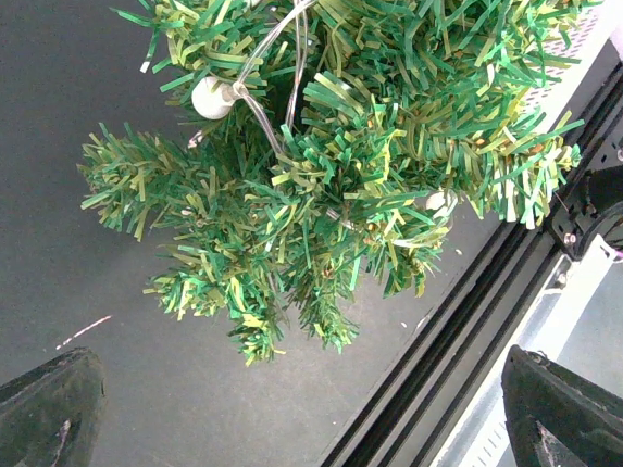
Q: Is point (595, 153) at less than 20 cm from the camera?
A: Nope
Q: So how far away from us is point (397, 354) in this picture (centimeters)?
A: The depth is 42.5 cm.
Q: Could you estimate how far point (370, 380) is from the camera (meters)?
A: About 0.407 m from the camera.
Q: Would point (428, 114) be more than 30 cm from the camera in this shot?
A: Nope
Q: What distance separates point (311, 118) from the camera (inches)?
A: It's roughly 6.0 in from the lens.
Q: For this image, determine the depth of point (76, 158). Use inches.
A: Roughly 12.6 in from the viewpoint.
